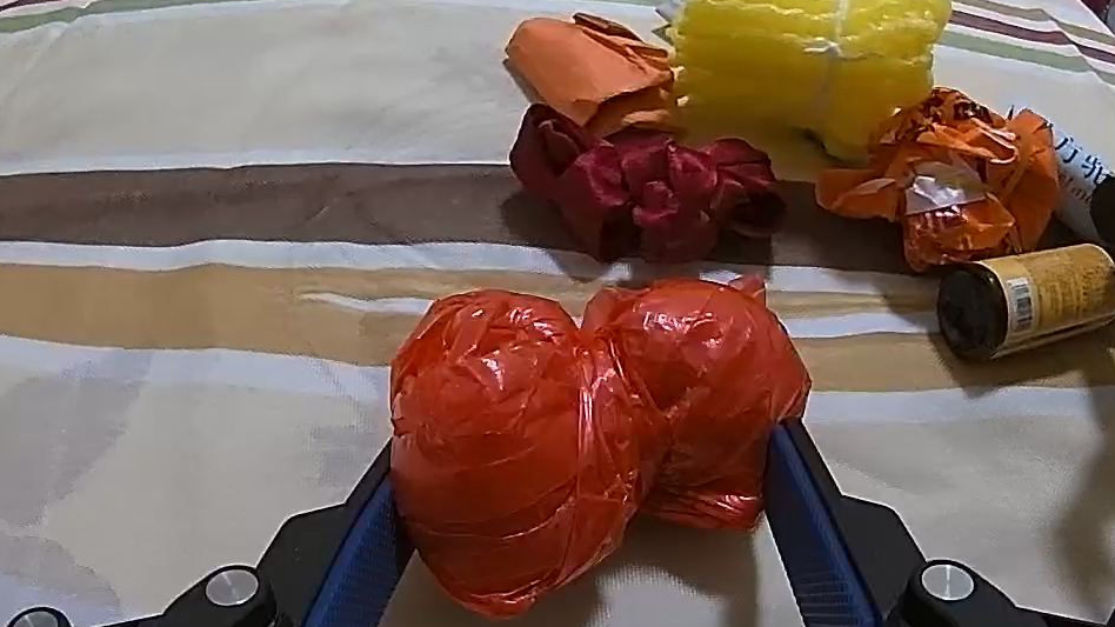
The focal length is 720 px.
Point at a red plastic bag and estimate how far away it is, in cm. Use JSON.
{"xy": [705, 347], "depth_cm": 11.1}
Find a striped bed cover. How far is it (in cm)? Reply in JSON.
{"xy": [45, 294], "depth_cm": 14.8}
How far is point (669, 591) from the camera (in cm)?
12.0
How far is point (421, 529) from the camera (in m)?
0.095
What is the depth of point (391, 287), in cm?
16.0
